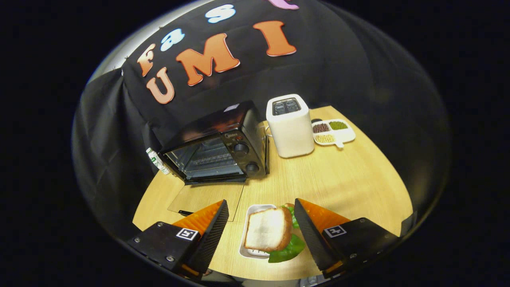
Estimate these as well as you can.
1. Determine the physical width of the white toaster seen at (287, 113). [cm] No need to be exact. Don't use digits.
Ten centimetres.
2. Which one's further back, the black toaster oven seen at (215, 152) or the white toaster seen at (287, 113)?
The black toaster oven.
